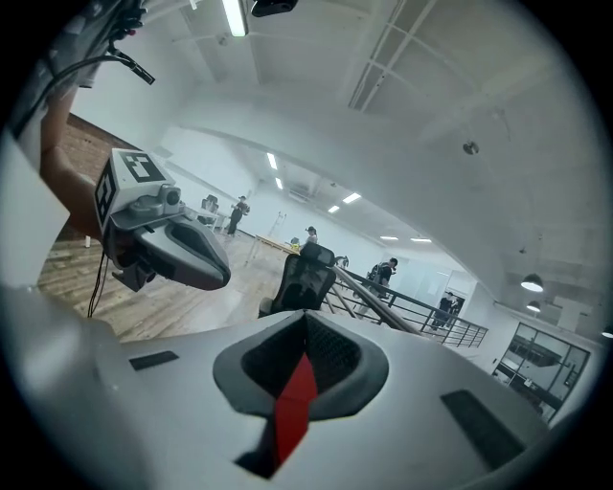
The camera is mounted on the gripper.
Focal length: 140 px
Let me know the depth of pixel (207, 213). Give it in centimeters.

354.5 cm

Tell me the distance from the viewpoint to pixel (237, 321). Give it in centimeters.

158.9 cm

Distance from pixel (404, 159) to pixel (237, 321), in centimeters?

357.8 cm

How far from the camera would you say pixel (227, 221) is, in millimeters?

5686 mm

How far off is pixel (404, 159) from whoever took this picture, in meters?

2.032 m

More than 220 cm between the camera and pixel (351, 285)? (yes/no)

No

